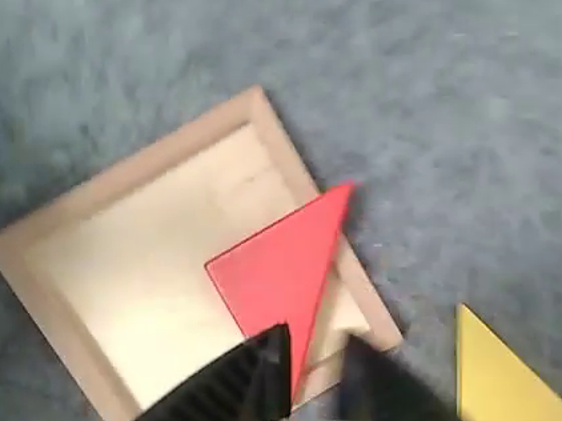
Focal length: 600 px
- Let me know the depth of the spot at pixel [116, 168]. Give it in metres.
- about 0.251 metres
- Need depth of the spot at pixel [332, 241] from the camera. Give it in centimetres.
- about 24.4 centimetres
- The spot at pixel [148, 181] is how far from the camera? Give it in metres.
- about 0.254 metres
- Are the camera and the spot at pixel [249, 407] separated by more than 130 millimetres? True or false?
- false
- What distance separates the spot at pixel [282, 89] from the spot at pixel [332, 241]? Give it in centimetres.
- about 6.7 centimetres
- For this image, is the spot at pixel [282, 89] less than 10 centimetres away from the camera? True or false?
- false
